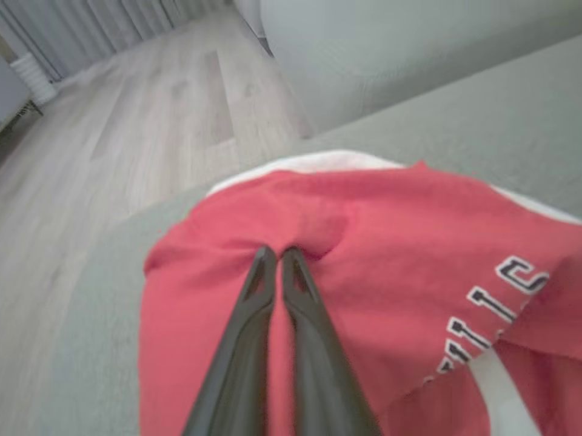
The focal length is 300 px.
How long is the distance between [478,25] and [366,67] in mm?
180

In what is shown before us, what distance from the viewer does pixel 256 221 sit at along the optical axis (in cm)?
12.3

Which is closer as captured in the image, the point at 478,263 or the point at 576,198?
the point at 478,263

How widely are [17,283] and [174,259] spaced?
46.72 inches

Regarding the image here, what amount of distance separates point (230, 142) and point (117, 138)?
734 millimetres

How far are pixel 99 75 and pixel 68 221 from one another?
2.041 m

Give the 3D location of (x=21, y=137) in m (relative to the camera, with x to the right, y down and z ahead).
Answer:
(-1.898, -0.571, 1.965)

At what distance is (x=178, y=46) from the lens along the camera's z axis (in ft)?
7.594

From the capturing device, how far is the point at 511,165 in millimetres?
222

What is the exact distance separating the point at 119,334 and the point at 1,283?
1.121 meters

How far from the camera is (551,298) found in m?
0.106

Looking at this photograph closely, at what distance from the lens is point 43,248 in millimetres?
1001

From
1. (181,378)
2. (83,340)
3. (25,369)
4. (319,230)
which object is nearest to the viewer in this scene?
(181,378)

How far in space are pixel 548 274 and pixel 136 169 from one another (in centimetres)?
132.0

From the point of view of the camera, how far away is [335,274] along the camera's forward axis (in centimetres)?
10.6

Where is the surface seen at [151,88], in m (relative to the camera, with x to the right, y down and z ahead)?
(-0.863, -0.805, 1.819)

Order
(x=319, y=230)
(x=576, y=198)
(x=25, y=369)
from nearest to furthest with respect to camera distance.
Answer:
(x=319, y=230) < (x=576, y=198) < (x=25, y=369)

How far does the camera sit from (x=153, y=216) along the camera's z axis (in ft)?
1.035

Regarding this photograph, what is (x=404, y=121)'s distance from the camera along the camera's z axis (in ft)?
1.001

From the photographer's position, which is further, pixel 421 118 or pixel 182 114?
pixel 182 114

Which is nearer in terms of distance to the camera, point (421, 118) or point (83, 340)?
point (83, 340)

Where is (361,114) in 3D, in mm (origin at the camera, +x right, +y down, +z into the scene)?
(117, -174, 509)

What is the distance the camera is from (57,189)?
4.173ft
